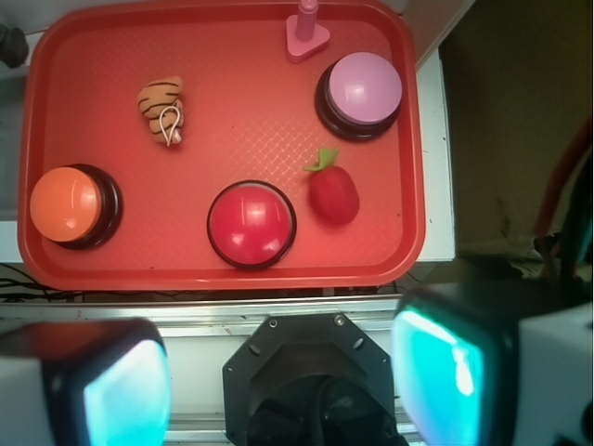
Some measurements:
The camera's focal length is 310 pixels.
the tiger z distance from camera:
27.3 centimeters
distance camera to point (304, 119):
31.1 centimeters
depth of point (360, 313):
29.1 centimeters
